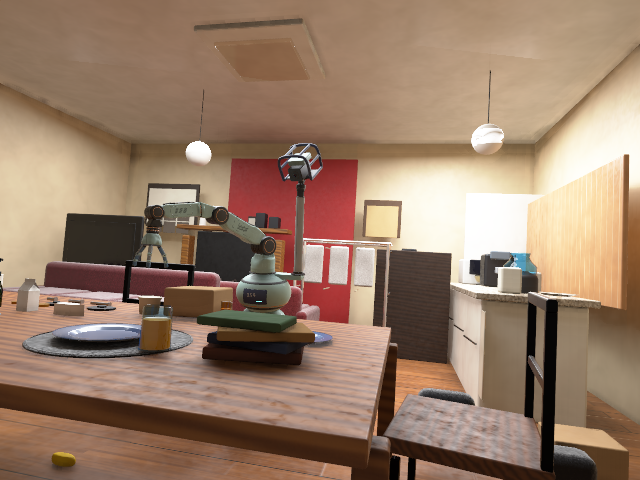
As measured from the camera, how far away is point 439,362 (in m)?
4.499

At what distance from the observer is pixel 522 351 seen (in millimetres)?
2878

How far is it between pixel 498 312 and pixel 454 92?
2.503 m

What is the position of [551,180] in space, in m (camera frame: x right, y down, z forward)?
(2.900, -0.745, 5.001)

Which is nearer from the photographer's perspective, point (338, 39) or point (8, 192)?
point (338, 39)

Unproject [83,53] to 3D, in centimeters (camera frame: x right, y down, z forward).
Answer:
(-233.0, -183.8, 393.4)

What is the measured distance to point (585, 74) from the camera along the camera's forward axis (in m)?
3.724

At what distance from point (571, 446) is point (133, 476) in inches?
86.74

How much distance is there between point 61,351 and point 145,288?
3.591 m

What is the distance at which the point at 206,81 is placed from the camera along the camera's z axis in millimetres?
4388

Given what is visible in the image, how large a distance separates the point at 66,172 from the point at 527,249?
6.394 m

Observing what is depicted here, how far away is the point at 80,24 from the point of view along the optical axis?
11.243 ft

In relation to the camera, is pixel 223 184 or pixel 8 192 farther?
pixel 223 184

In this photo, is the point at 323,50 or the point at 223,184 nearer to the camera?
the point at 323,50

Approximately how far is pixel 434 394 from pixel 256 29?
299.0cm

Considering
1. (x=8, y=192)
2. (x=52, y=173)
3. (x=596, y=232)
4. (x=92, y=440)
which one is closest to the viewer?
(x=92, y=440)

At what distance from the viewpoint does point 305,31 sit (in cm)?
324.3

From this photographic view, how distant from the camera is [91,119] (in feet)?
19.450

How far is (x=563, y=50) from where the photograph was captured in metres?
3.355

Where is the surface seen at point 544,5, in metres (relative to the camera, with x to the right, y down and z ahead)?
(1.583, -1.653, 2.815)

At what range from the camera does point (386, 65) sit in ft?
12.440

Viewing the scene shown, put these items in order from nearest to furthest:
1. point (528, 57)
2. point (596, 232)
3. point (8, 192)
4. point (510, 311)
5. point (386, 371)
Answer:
1. point (386, 371)
2. point (510, 311)
3. point (596, 232)
4. point (528, 57)
5. point (8, 192)

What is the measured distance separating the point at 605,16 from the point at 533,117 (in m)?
1.985
